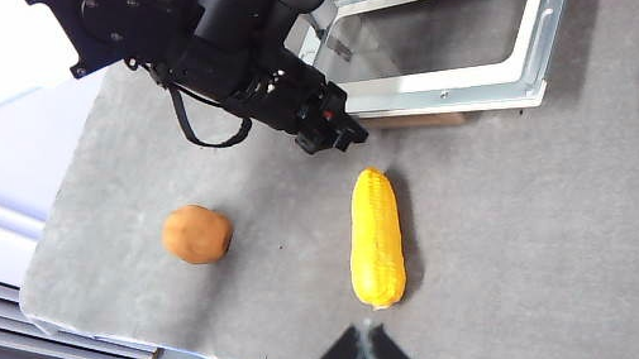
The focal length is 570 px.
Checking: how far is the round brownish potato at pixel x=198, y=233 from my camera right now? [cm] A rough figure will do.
about 61 centimetres
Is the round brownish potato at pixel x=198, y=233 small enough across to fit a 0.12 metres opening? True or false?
true
